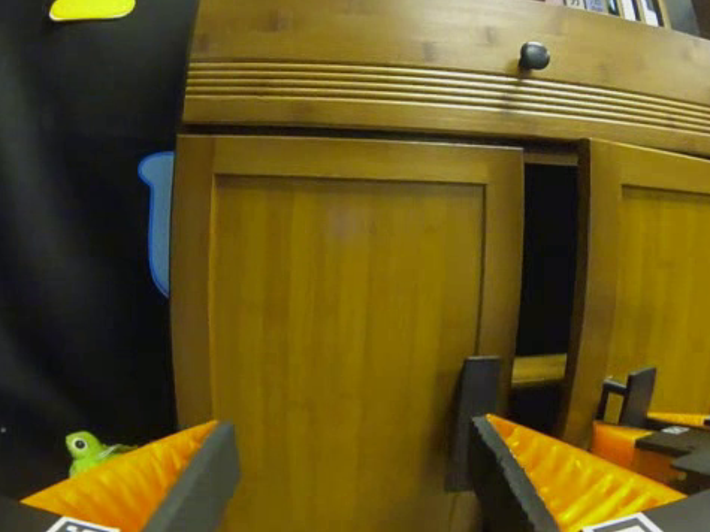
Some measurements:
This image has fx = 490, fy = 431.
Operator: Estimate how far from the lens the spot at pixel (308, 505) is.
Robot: ~405 mm.
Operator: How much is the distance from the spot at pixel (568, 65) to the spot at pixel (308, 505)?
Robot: ~516 mm.
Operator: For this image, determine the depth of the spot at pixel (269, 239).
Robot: ~366 mm.
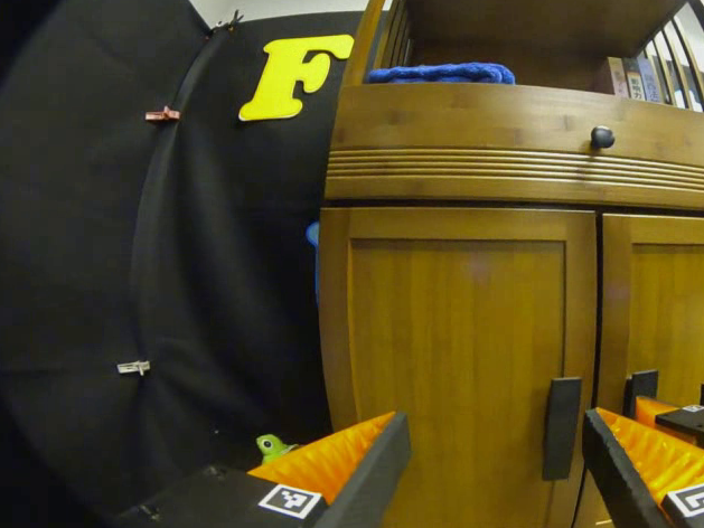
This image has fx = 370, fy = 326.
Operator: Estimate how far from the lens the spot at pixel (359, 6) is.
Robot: ~876 mm.
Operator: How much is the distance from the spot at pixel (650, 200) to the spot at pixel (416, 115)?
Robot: ~273 mm.
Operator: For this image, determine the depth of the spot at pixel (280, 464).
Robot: ~107 mm.
